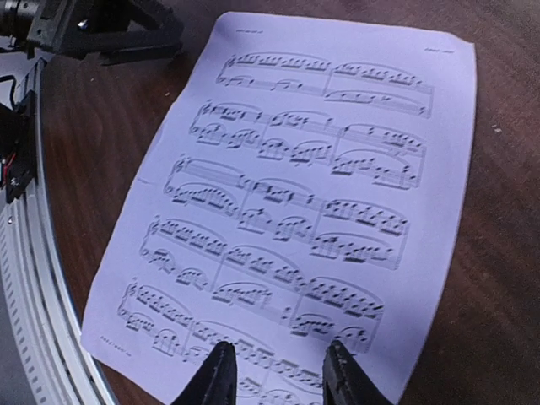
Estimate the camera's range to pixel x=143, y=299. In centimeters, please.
Its depth is about 16.8 cm.

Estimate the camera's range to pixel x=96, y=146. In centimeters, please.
Its depth is about 22.4 cm.

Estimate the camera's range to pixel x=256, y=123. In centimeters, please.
Its depth is about 18.0 cm.

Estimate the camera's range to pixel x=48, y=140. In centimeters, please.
Its depth is about 26.1 cm.

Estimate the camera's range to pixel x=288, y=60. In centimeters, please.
Its depth is about 18.9 cm.

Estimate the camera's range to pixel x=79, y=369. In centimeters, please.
Its depth is about 16.5 cm.

